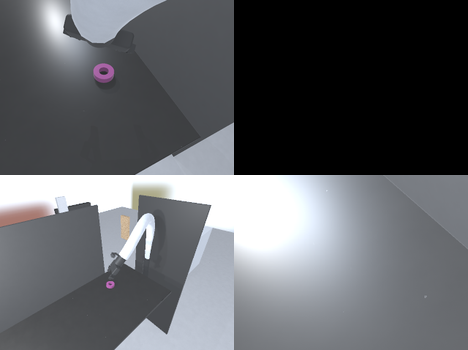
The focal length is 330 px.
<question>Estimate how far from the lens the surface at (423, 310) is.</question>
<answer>29 centimetres</answer>
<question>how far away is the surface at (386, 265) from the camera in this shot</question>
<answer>33 centimetres</answer>
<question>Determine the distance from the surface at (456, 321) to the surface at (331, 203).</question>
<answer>21 centimetres</answer>
